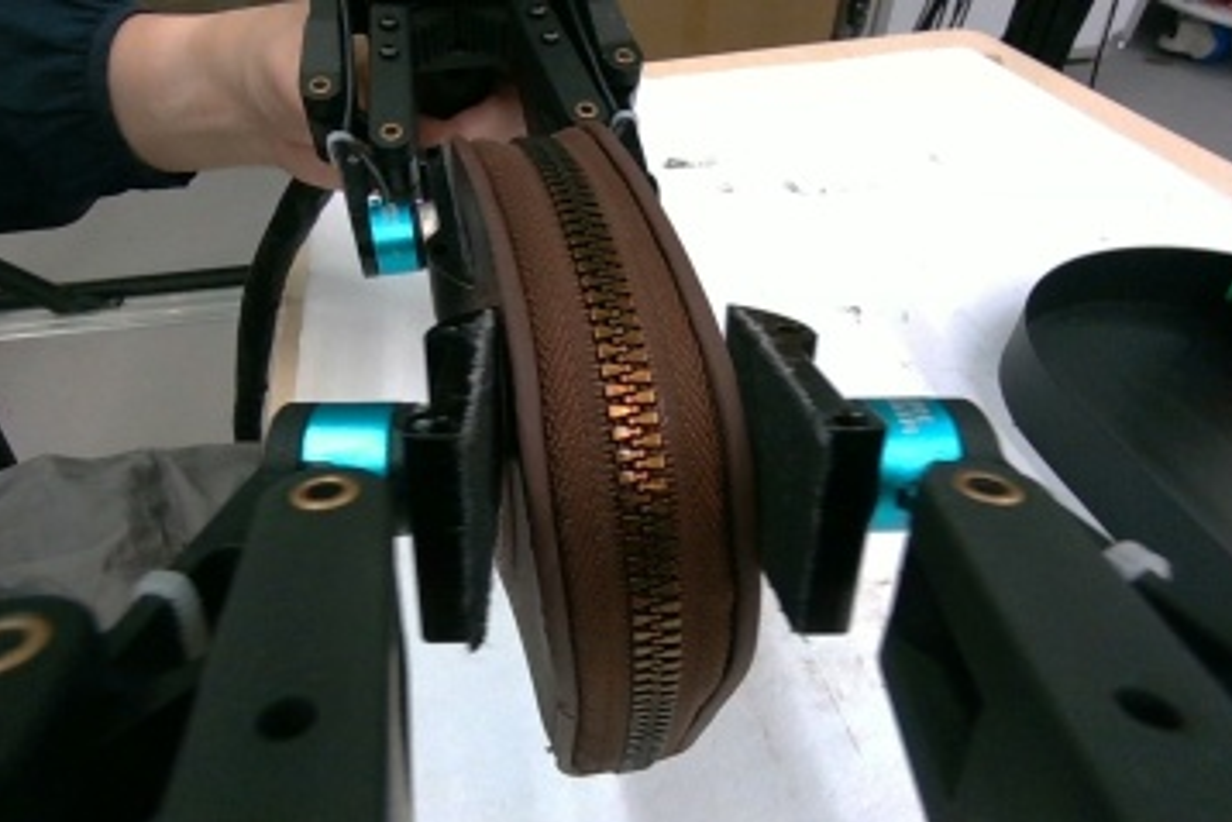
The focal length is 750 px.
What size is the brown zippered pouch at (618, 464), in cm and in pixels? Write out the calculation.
True span ≈ 9.9 cm
Opposite edges: (579, 128), (653, 757)
Span in the image = √((653 − 579)² + (757 − 128)²) = 633 px
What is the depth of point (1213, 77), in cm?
218.8
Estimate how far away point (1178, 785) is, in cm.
4.3
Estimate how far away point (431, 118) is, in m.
0.232
